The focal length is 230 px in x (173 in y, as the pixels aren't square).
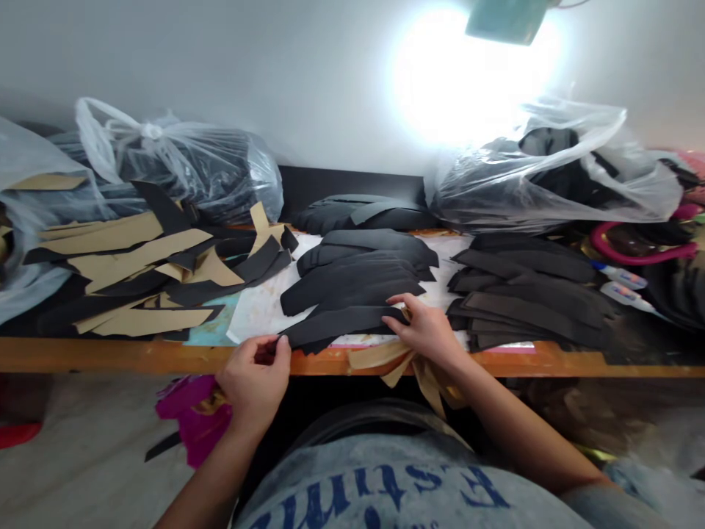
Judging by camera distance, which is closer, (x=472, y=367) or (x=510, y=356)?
(x=472, y=367)

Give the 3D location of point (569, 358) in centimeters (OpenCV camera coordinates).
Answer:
(35.7, 20.5, 35.0)

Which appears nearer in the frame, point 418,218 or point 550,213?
point 550,213

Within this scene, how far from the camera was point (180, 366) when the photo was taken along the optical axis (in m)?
0.353

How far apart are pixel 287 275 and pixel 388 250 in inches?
7.58

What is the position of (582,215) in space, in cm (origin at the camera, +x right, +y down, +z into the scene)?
(33.5, -9.4, 30.6)

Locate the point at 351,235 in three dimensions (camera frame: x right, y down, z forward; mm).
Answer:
(-1, -73, 435)

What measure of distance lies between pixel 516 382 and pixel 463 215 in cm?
113.8

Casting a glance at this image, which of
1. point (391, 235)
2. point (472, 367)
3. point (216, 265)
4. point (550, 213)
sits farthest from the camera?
point (391, 235)

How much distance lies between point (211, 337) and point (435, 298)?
365 millimetres

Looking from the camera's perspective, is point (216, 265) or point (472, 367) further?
point (216, 265)

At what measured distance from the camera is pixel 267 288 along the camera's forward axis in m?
0.413

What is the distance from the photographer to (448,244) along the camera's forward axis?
1.527ft

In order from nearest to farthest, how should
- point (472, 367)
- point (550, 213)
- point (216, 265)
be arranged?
point (472, 367)
point (550, 213)
point (216, 265)

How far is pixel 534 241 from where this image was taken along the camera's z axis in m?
0.442

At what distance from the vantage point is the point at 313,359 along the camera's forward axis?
0.347m

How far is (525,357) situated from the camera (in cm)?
34.9

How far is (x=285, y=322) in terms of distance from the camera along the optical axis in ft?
1.235

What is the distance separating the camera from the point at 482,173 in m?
0.329

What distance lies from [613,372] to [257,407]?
1.747 feet

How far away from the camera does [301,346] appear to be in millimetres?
351

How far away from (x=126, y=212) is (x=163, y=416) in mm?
910

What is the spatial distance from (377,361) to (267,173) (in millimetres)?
470
